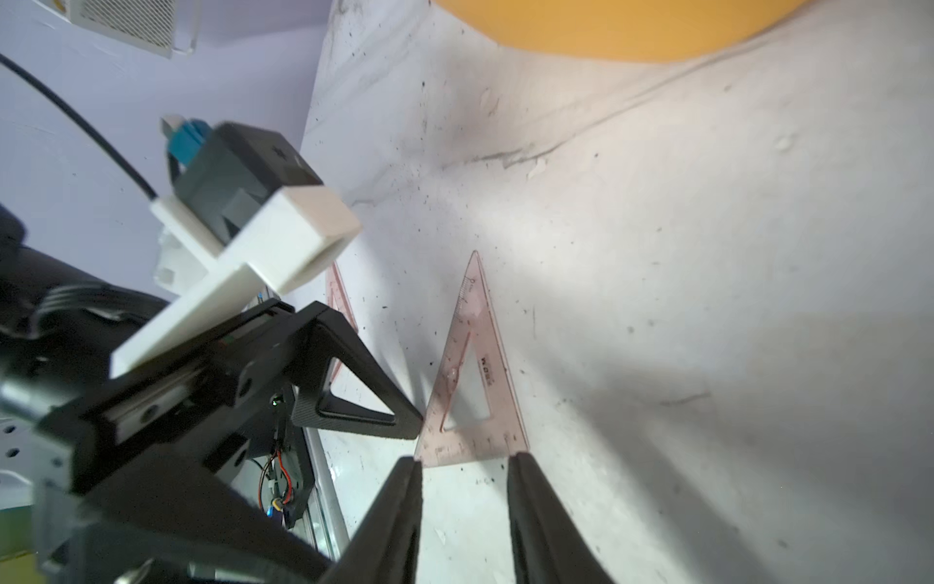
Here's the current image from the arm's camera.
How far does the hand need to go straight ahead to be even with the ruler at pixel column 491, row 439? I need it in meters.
Approximately 0.040 m.

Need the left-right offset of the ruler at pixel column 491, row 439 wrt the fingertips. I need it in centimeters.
Should be 1.2 cm right.

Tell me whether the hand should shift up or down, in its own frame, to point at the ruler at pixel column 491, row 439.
It's down in the gripper's frame.

